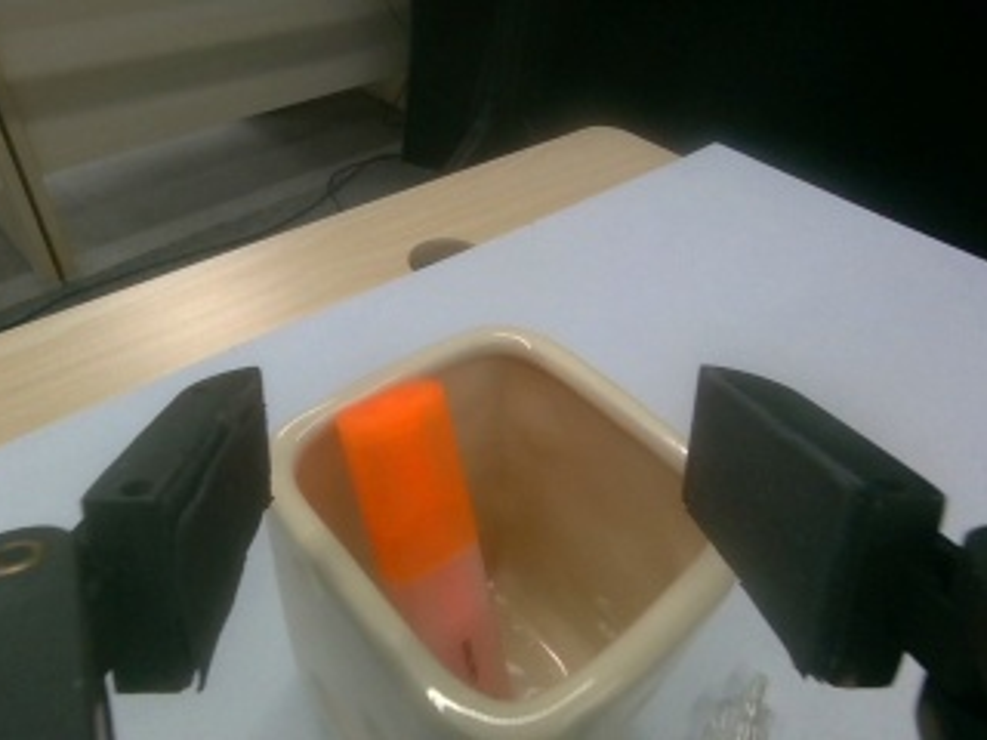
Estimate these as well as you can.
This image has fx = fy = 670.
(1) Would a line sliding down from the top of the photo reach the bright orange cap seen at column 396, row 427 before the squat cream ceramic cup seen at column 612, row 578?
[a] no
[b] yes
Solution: [b] yes
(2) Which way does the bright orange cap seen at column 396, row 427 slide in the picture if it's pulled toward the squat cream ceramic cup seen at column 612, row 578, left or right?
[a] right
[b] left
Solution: [a] right
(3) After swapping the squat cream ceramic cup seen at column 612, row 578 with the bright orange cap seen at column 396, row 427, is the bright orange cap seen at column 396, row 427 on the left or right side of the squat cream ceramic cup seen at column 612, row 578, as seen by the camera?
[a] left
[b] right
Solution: [b] right
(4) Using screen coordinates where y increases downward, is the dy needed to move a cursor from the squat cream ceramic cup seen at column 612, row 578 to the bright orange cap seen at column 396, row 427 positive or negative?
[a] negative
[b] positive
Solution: [a] negative
